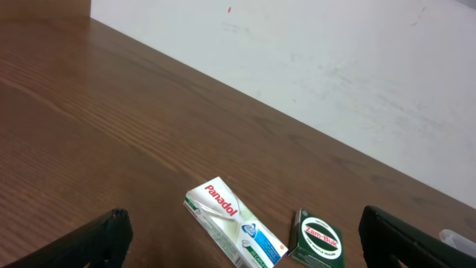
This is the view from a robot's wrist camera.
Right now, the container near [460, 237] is 0.326 m from the gripper tips.
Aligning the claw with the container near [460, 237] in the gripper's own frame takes 0.256 m right and 0.157 m down.
